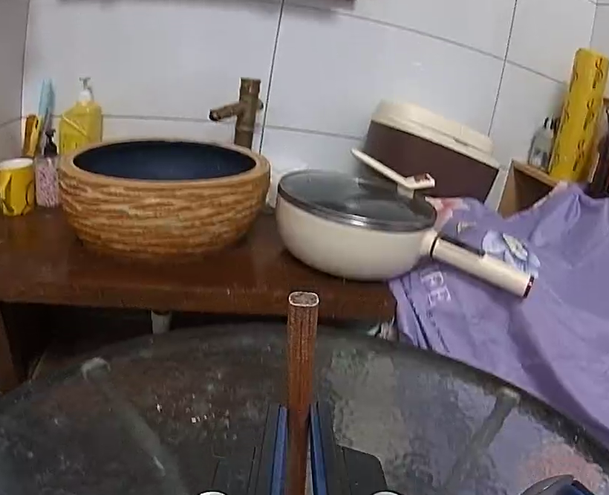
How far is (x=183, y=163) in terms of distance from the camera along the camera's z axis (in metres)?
0.926

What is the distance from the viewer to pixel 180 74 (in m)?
0.967

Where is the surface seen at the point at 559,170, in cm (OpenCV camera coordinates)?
(65.4, -21.3, 103.6)

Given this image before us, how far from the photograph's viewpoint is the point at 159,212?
642 mm

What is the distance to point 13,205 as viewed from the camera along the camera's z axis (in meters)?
0.818

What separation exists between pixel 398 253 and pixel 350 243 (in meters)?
0.084

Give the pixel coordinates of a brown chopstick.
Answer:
(300, 393)

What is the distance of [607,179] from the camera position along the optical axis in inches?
34.69

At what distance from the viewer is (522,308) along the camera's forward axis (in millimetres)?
691

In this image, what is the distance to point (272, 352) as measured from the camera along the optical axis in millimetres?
559

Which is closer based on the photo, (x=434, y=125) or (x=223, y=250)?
(x=223, y=250)

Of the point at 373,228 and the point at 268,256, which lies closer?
the point at 373,228

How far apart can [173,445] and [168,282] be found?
324 millimetres

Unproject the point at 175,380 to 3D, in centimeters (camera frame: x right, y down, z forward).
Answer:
(-14.5, 14.6, 48.2)

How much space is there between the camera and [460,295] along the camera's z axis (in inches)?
29.29

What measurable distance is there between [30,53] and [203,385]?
2.954 feet

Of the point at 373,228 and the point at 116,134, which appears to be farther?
the point at 116,134

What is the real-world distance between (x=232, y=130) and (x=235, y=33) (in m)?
0.231
